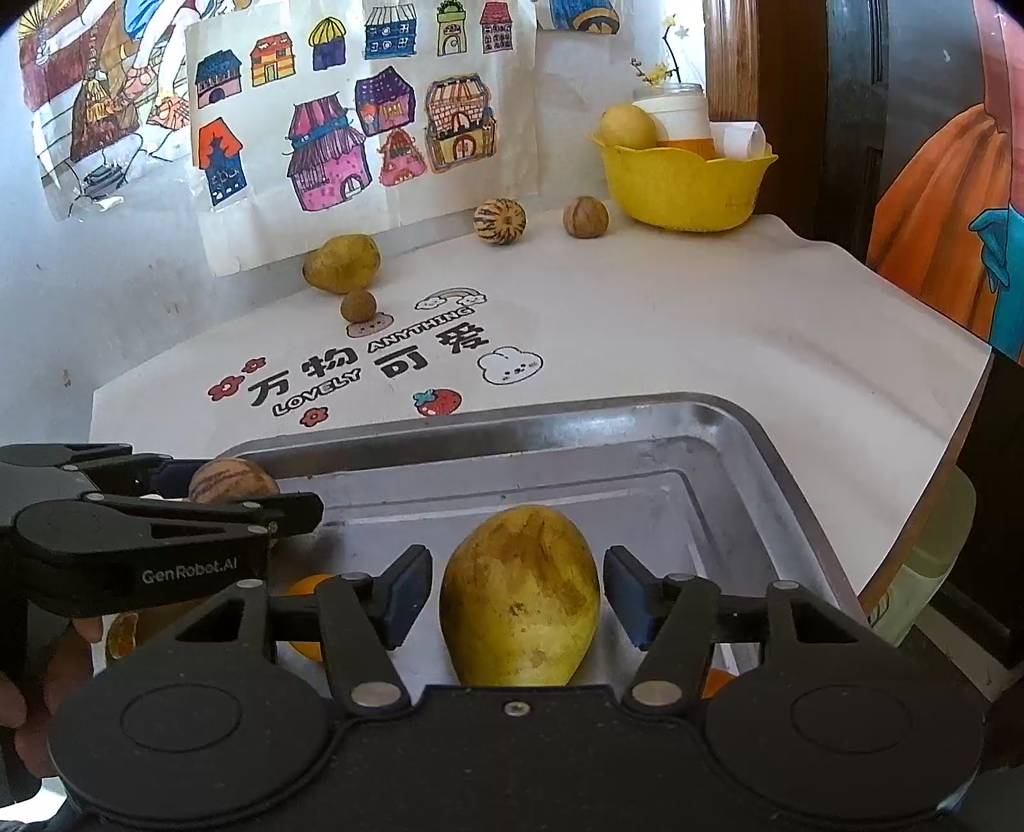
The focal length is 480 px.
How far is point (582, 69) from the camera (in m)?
0.434
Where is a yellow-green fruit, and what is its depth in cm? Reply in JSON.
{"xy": [520, 593], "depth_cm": 11.4}
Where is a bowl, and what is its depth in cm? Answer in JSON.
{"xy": [670, 189], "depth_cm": 40.5}
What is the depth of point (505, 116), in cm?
42.8
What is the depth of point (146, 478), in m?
0.179
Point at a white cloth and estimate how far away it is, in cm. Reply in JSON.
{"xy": [858, 379], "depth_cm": 25.8}
